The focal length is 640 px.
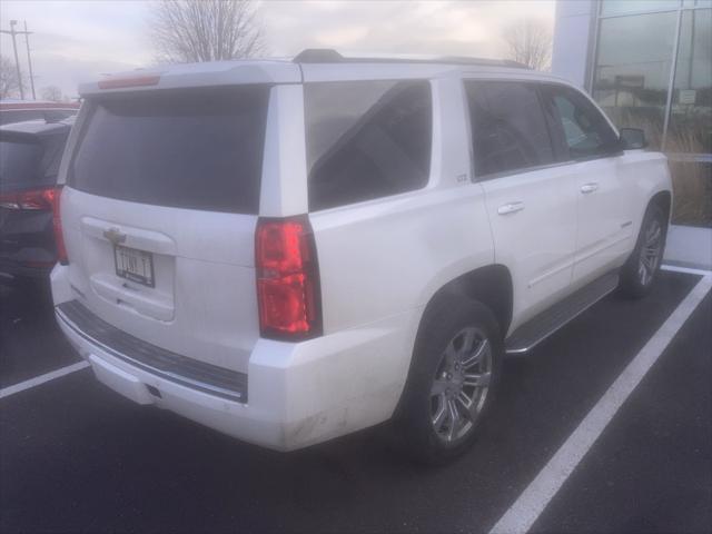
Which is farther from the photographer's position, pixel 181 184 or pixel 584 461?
pixel 584 461

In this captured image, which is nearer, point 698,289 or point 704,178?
point 698,289

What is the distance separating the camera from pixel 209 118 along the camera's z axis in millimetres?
2506

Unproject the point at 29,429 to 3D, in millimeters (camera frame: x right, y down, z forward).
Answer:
(-1812, 905, 3551)

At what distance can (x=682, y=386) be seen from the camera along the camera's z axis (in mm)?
3883

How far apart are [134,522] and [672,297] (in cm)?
471

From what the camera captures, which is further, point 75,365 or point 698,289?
point 698,289

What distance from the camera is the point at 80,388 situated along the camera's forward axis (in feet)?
13.3

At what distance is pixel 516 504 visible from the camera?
2.85 metres

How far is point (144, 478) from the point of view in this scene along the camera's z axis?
3.08 meters

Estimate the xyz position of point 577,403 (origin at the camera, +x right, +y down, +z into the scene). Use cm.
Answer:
(129, 80, 373)

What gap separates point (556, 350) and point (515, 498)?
1.80 meters

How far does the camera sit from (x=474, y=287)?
3.20 meters

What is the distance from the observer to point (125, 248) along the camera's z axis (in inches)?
108

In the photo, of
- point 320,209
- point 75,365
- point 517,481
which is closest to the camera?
point 320,209

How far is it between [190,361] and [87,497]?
3.15ft

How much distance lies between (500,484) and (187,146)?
2.06m

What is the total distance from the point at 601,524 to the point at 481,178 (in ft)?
5.37

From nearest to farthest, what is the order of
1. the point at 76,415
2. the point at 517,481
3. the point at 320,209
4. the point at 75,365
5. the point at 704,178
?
the point at 320,209
the point at 517,481
the point at 76,415
the point at 75,365
the point at 704,178

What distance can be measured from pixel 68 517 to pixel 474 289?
7.03 ft

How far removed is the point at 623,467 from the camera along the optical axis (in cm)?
308

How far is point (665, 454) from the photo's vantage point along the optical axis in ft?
10.4

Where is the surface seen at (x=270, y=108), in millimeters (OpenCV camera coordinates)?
(-302, -563, 2271)
